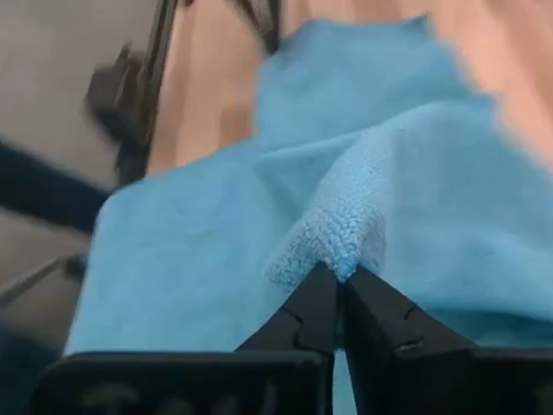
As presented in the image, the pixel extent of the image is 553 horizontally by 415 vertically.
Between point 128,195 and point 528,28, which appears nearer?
point 128,195

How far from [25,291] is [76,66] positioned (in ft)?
3.026

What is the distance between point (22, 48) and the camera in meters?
1.646

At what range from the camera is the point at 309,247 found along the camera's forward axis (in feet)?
0.344

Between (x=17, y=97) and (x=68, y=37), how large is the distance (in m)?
0.366

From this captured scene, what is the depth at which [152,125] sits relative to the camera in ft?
1.029

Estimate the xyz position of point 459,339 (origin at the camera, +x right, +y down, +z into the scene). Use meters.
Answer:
(0.030, 0.022, 0.060)

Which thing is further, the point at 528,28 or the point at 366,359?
the point at 528,28

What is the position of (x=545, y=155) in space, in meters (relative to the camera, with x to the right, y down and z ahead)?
(0.198, -0.039, 0.263)

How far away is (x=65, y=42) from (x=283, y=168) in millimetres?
1792

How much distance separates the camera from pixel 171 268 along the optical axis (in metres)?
0.247

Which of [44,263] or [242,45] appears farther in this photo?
[44,263]

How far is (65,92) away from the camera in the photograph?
147.0 cm

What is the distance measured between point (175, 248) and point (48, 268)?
1070 mm

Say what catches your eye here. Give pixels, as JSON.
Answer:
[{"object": "blue towel", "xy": [330, 235]}]

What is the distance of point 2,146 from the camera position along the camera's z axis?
769 mm

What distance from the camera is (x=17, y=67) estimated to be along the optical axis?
1583 millimetres

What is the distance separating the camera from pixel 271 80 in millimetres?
312
